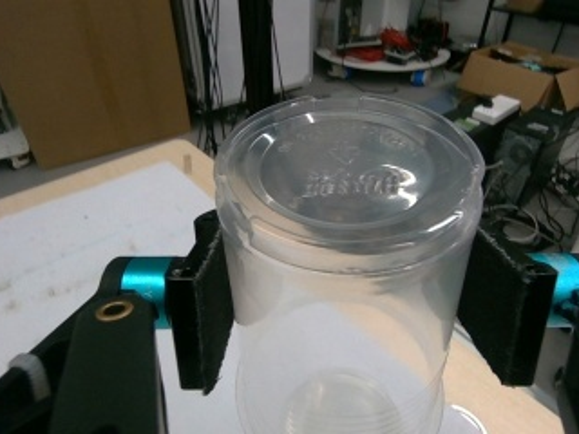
Question: From this vantage point, how far off is the spot at pixel x=187, y=62?
[1] 3.5ft
[2] 6.4ft
[3] 1.9ft
Answer: [2] 6.4ft

Question: Let me know the depth of the spot at pixel x=107, y=56.
[1] 9.9ft
[2] 5.6ft
[3] 17.4ft
Answer: [2] 5.6ft

Question: The spot at pixel x=93, y=187 is how far from the camera?
[1] 4.2ft
[2] 9.1ft
[3] 19.6ft
[4] 2.0ft
Answer: [4] 2.0ft

Question: What's the distance between the spot at pixel x=107, y=56 and the spot at pixel x=180, y=85?
[1] 1.7ft
[2] 1.1ft
Answer: [2] 1.1ft

Question: How far from the camera would you say the spot at pixel x=132, y=84 is?
[1] 6.0ft
[2] 3.4ft
Answer: [1] 6.0ft

Question: between the spot at pixel x=24, y=199 and the spot at pixel x=180, y=85 which is further from camera
[1] the spot at pixel x=24, y=199
[2] the spot at pixel x=180, y=85
Answer: [2] the spot at pixel x=180, y=85

Question: distance from the spot at pixel x=132, y=84 to the spot at pixel x=93, y=187?
[1] 1.7ft
[2] 1.1ft
[3] 4.6ft
[4] 2.8ft
Answer: [3] 4.6ft

